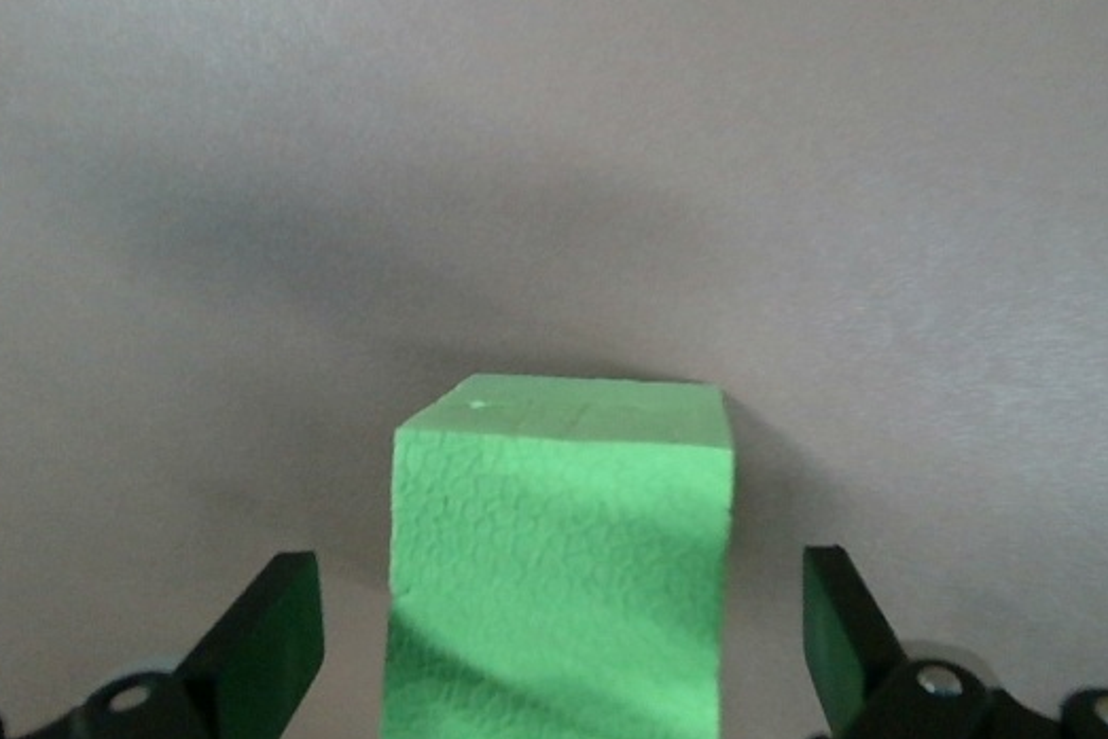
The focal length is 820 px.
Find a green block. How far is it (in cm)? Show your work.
Pixel: (562, 505)
Edge pixels: (393, 566), (723, 580)
Size in the image = sqrt((723 - 393)^2 + (580 - 566)^2) = 330 px
Real size ≈ 5.6 cm
Distance from the camera = focal length * real size / size in the image = 820 * 5.6 / 330 = 13.9 cm
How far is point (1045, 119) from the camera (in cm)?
19.0
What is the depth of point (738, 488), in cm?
19.5
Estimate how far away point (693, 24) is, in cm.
19.7
